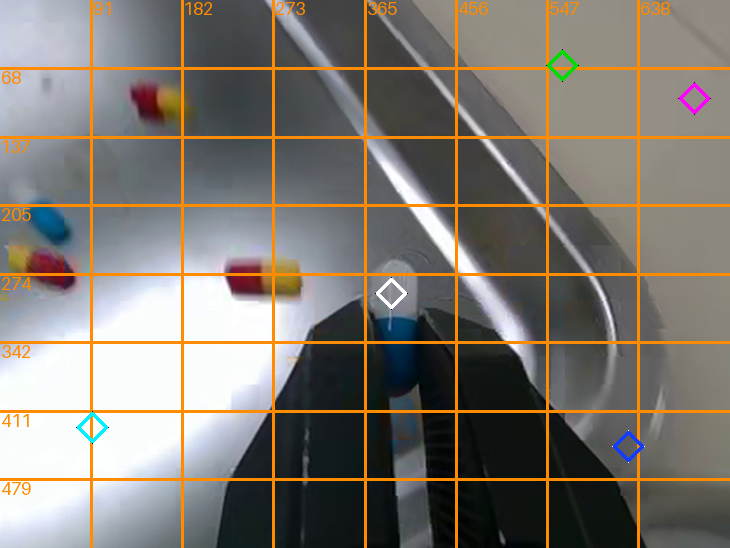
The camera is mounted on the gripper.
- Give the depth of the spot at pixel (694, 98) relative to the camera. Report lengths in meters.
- Depth: 0.22 meters.
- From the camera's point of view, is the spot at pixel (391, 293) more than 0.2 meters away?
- No.
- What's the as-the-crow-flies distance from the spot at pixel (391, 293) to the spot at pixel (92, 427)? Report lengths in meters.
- It comes to 0.11 meters.
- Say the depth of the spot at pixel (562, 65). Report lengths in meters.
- Depth: 0.23 meters.
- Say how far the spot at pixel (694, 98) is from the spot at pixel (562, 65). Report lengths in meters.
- The distance is about 0.04 meters.
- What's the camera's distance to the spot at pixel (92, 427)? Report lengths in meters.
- About 0.17 meters from the camera.
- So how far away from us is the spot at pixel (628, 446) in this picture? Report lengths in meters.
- 0.15 meters, roughly.
